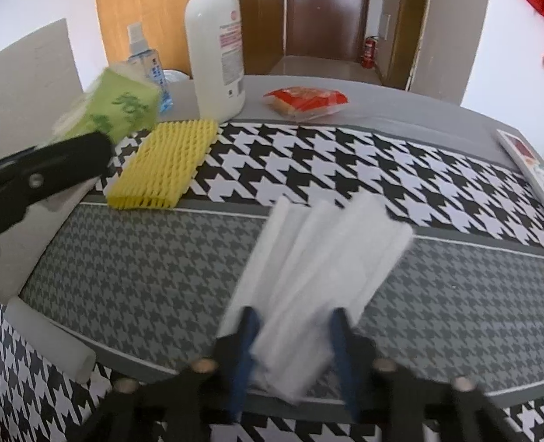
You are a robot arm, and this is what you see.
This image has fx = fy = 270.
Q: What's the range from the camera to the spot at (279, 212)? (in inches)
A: 6.6
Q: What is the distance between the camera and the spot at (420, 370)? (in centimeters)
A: 10.2
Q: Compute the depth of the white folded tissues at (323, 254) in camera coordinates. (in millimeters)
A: 141
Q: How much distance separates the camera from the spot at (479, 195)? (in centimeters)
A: 18.6
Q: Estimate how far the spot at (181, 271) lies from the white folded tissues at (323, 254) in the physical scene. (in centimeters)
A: 8.2
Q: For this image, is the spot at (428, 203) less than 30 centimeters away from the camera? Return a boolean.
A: True
